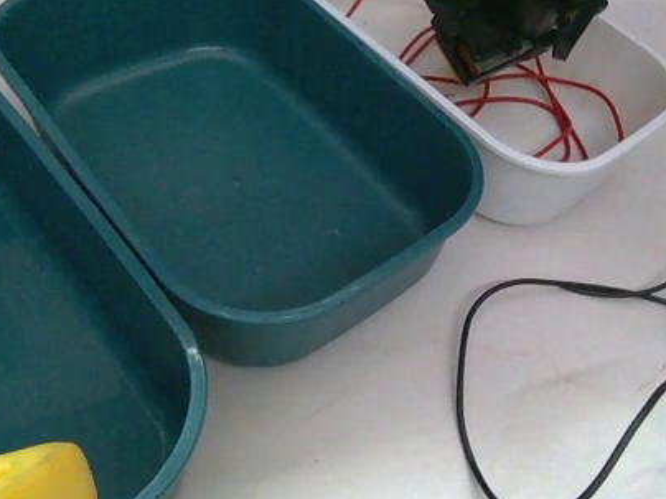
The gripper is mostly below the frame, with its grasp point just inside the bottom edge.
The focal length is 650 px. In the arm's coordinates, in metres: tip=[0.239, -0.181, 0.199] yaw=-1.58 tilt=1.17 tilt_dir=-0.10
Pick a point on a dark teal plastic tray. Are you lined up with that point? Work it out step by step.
Dark teal plastic tray: at (281, 178)
Spot straight below the gripper: below the picture
Offset right in the picture ≈ -0.037 m
Offset up in the picture ≈ 0.230 m
Picture right, in the arm's axes = (cos(yaw), sin(yaw)) = (cos(-1.58), sin(-1.58)) = (-0.009, -1.000)
Picture up, in the arm's axes = (-sin(yaw), cos(yaw)) = (1.000, -0.009)
Move = offset right × picture right + offset up × picture up = -0.037 × (-0.009, -1.000) + 0.230 × (1.000, -0.009) = (0.230, 0.035) m
Target = tip + move = (0.239, -0.181) + (0.230, 0.035) = (0.469, -0.146) m
Distance to move = √(0.230² + 0.035²) = 0.233 m
Lined up (within 0.02 m)? 0.233 ≥ 0.02, so no
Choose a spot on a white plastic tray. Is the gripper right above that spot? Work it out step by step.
White plastic tray: at (529, 190)
Spot straight below the gripper: below the picture
Offset right in the picture ≈ 0.093 m
Offset up in the picture ≈ 0.207 m
Picture right, in the arm's axes = (cos(yaw), sin(yaw)) = (cos(-1.58), sin(-1.58)) = (-0.009, -1.000)
Picture up, in the arm's axes = (-sin(yaw), cos(yaw)) = (1.000, -0.009)
Move = offset right × picture right + offset up × picture up = 0.093 × (-0.009, -1.000) + 0.207 × (1.000, -0.009) = (0.206, -0.095) m
Target = tip + move = (0.239, -0.181) + (0.206, -0.095) = (0.445, -0.276) m
Distance to move = √(0.206² + (-0.095)²) = 0.227 m
Lined up (within 0.02 m)? 0.227 ≥ 0.02, so no
